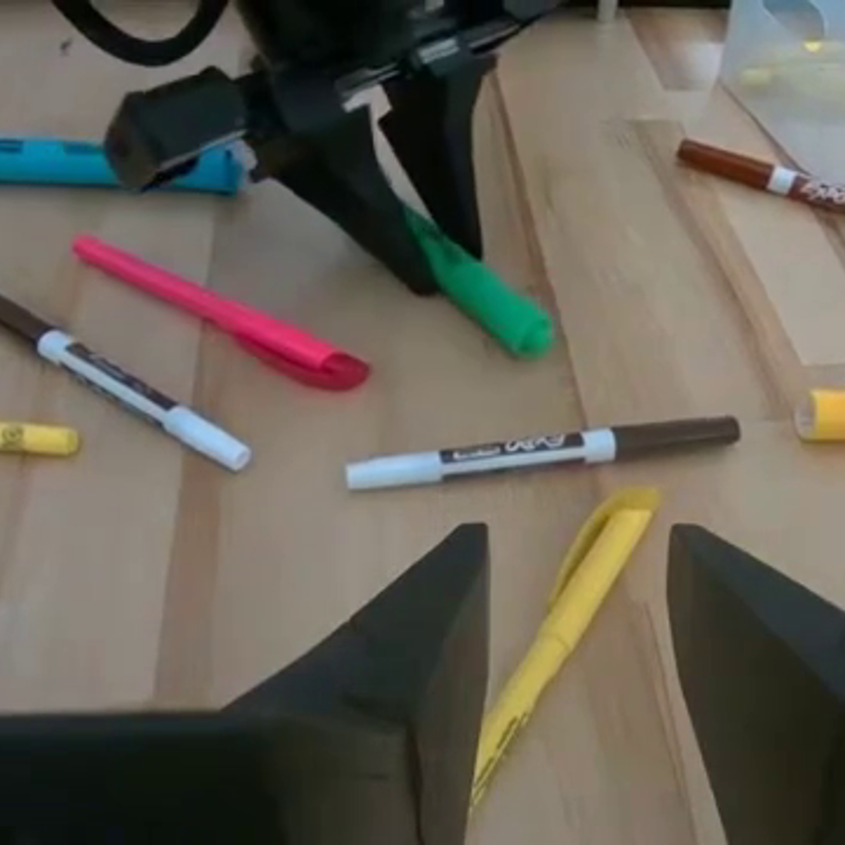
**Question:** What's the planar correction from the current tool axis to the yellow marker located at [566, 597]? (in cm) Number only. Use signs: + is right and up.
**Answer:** 0.6, -7.0

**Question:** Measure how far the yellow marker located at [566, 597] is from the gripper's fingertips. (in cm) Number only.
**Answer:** 11.9

